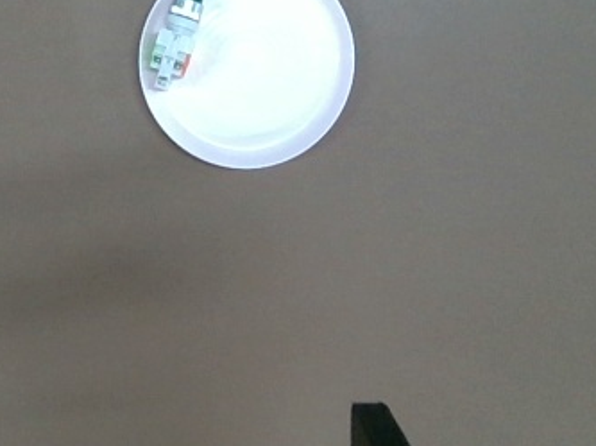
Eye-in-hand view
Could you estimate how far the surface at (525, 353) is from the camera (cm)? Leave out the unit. 69.6
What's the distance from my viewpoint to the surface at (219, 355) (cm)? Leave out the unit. 66.2
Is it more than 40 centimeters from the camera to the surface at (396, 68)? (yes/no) Yes.
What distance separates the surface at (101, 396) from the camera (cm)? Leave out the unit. 65.9
